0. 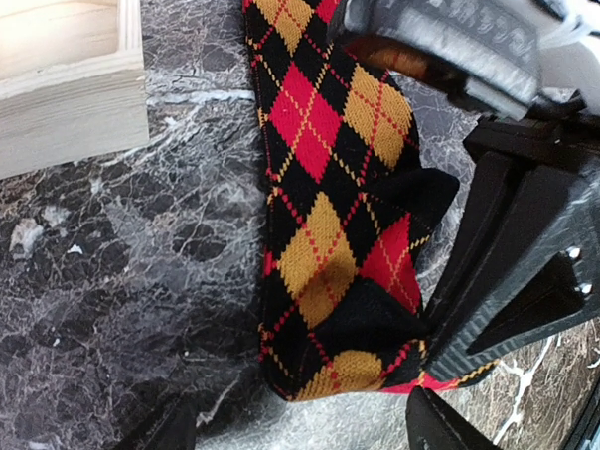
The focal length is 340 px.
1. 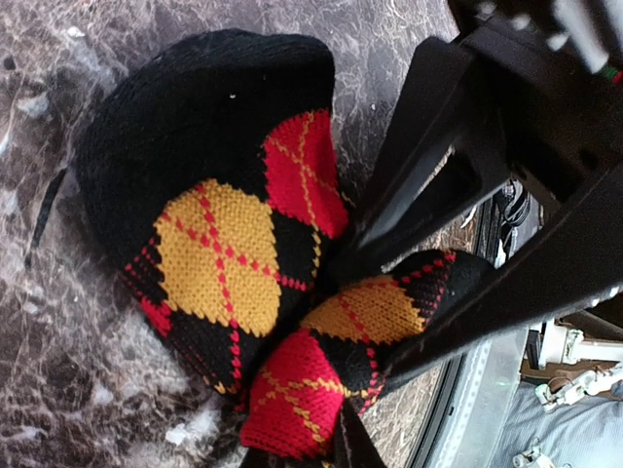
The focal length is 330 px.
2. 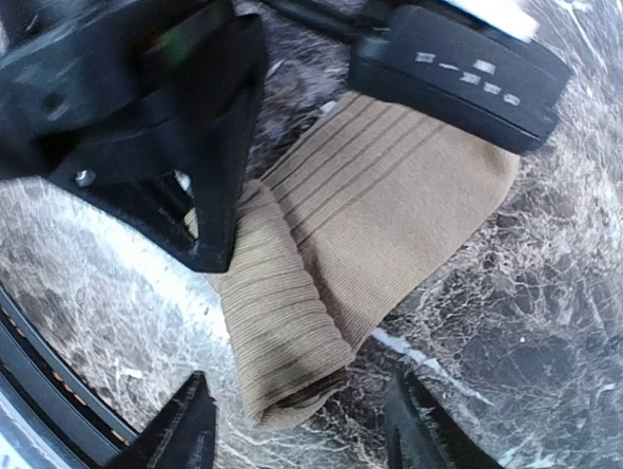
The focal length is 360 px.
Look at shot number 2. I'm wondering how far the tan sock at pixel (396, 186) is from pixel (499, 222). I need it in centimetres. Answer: 5.1
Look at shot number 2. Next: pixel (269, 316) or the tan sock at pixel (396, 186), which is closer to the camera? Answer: pixel (269, 316)
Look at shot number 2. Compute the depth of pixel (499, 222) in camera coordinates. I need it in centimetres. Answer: 14.7
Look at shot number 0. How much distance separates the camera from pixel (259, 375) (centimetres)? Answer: 12.4
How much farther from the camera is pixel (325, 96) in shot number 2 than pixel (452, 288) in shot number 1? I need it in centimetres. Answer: 6.2
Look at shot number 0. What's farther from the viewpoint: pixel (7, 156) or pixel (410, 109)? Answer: pixel (410, 109)
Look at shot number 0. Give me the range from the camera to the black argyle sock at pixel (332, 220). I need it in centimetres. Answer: 14.1
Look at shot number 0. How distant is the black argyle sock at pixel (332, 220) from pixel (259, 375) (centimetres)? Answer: 7.0
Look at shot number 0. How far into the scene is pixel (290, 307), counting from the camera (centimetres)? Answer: 12.8
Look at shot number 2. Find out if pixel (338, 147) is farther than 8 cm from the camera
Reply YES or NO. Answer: YES.
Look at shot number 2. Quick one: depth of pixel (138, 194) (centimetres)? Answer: 10.8
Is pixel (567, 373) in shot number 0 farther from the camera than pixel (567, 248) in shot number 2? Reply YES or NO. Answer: YES.
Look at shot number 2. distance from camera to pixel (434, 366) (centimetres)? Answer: 14.4
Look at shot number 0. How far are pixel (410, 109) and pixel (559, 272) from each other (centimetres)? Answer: 10.9
